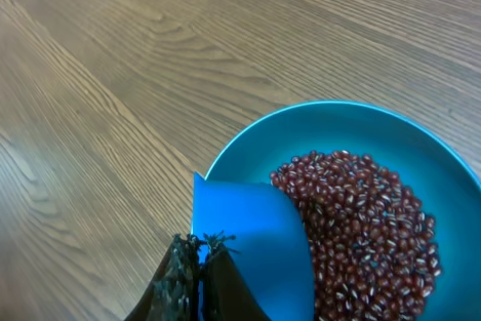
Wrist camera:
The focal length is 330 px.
[request] Does the direction the gripper faces take it within 5 cm of the blue bowl seen at x=324, y=126?
[reply] No.
[request] Relative to my fingertips, how far to the side is the small blue long-handled scoop seen at x=244, y=209, in centimeters? Reply in plain English.
[reply] Should be 1.6 cm to the right.
